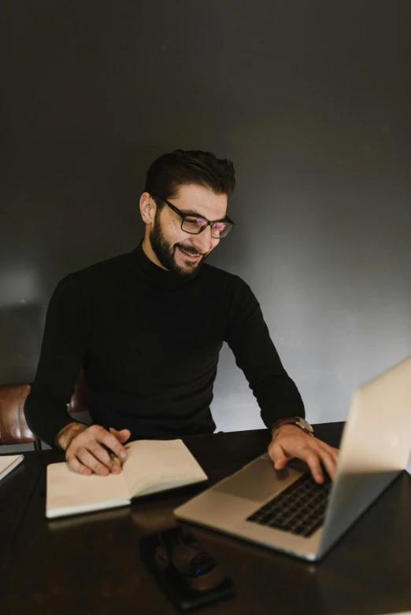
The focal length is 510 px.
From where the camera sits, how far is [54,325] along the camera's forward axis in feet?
4.64

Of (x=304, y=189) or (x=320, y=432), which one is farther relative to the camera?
(x=304, y=189)

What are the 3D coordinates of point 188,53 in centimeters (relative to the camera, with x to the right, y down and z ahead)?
(-6, -97, 194)

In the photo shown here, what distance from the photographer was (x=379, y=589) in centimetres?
65

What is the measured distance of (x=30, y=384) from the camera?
5.39 feet

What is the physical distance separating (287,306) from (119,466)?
1.34 metres

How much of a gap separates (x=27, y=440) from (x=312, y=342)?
3.98 feet

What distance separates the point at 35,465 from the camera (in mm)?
1066

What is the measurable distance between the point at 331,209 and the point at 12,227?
1.28m

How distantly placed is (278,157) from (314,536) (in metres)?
1.63

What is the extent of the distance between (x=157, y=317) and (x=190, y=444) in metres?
0.48

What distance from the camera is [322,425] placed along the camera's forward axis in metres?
1.27

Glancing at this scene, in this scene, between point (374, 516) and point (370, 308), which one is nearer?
point (374, 516)

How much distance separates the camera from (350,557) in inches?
28.1

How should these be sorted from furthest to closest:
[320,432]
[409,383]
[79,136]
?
[79,136]
[320,432]
[409,383]

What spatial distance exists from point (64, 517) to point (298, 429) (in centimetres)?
53

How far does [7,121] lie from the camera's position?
1.86 metres

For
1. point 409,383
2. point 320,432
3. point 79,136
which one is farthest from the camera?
point 79,136

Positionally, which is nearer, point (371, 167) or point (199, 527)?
point (199, 527)

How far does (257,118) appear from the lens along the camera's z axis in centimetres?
203

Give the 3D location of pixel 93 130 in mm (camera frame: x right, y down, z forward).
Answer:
(-423, -669, 1913)

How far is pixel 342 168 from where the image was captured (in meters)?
2.12

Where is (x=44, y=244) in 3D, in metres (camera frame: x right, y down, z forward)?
(-0.61, -0.24, 1.93)
